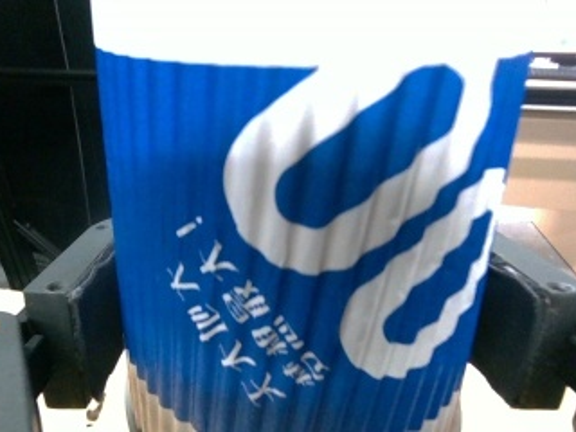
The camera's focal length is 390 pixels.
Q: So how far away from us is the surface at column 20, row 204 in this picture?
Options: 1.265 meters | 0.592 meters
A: 1.265 meters
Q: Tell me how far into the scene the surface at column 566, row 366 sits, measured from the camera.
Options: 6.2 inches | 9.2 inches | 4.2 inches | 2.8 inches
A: 2.8 inches
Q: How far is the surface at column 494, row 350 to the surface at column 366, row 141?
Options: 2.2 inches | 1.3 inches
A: 2.2 inches
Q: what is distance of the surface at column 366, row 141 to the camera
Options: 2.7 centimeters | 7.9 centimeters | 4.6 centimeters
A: 4.6 centimeters
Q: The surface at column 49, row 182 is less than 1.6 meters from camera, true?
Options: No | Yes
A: Yes
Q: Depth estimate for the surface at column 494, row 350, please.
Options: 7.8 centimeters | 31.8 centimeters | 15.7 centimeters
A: 7.8 centimeters
